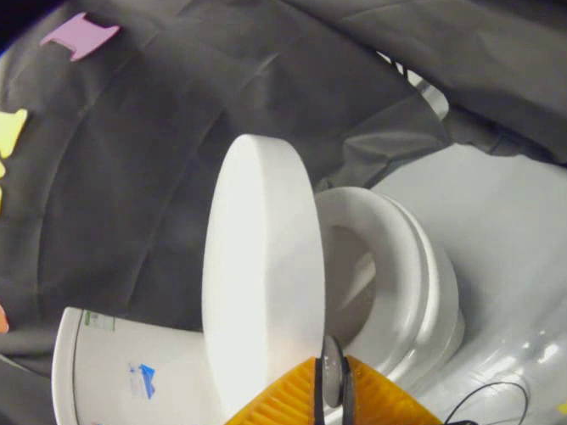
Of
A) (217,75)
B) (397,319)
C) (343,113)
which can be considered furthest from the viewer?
(343,113)

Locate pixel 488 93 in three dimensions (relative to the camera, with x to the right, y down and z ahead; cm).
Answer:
(36.7, -28.8, 36.3)

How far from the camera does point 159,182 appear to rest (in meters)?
0.808

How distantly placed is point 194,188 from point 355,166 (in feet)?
1.905

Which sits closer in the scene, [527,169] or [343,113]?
[527,169]

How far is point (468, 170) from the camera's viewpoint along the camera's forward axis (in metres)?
0.683

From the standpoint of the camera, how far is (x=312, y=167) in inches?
40.13

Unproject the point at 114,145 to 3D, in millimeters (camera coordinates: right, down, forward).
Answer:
(-511, -248, 672)

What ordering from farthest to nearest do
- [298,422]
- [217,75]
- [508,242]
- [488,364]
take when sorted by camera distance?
[217,75], [508,242], [488,364], [298,422]

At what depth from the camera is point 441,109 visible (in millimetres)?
858

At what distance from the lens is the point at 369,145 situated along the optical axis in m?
0.918

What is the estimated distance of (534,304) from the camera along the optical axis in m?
0.363

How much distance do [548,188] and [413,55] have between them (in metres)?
0.507

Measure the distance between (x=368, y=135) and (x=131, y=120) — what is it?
0.779m

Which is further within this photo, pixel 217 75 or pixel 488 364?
pixel 217 75

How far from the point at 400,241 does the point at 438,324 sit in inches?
4.26

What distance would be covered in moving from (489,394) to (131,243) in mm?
1137

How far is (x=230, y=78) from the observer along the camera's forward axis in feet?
2.391

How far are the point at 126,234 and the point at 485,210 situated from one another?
3.570ft

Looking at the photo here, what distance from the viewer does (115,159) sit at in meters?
0.695

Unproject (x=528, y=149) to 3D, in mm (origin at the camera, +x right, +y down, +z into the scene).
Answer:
(652, -243, 508)

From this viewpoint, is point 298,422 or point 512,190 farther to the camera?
point 512,190

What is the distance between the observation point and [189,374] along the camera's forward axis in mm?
399
